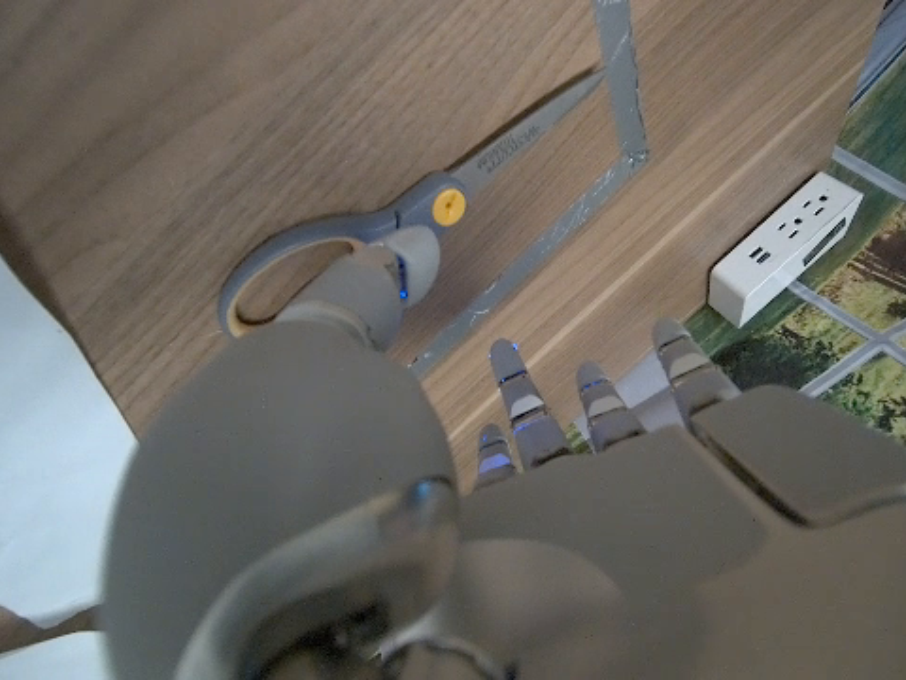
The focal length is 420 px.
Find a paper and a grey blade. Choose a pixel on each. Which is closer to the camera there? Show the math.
Paper: at (21, 441), depth ≈ 16.5 cm
Grey blade: at (503, 150), depth ≈ 19.4 cm
Depths: 16.5 < 19.4
Closer to the camera: paper
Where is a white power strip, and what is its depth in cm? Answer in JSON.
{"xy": [801, 229], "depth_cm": 40.1}
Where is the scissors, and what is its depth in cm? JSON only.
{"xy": [431, 206], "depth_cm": 18.5}
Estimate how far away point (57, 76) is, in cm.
11.1
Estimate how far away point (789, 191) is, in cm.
41.6
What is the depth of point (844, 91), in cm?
34.4
